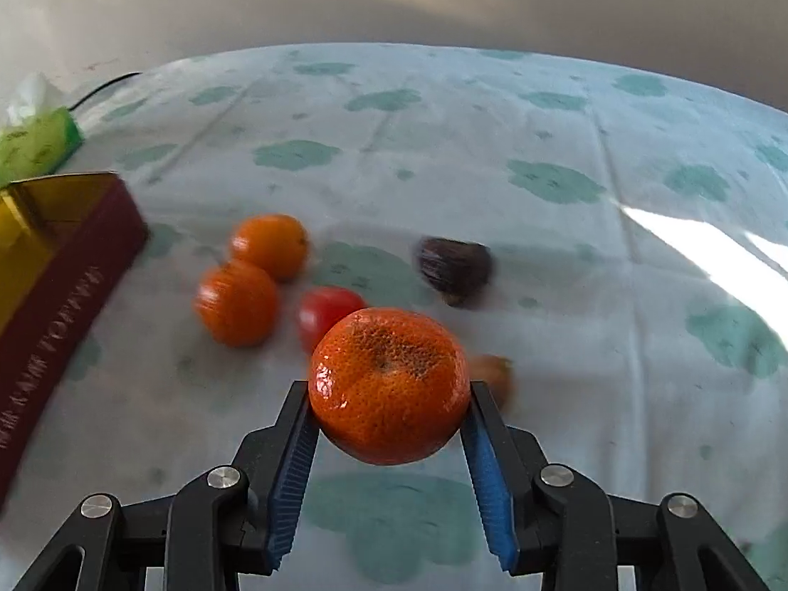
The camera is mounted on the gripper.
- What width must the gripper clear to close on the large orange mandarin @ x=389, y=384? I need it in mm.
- Roughly 39 millimeters.
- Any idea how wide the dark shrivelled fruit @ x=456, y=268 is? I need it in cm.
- Somewhere near 3.3 centimeters.
